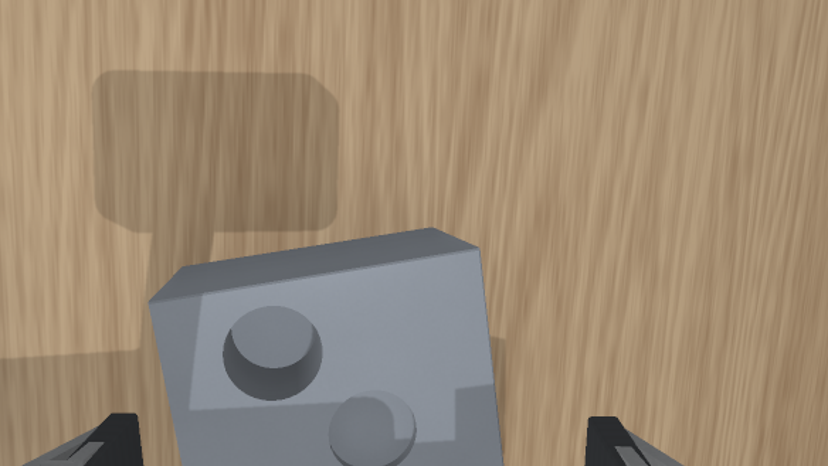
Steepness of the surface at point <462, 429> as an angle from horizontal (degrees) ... 0 deg
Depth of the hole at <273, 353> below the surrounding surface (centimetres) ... 2.4 cm
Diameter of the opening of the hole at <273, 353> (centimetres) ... 2.3 cm
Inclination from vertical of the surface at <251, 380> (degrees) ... 0 deg
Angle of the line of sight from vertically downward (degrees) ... 14 deg
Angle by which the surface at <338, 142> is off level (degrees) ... 0 deg
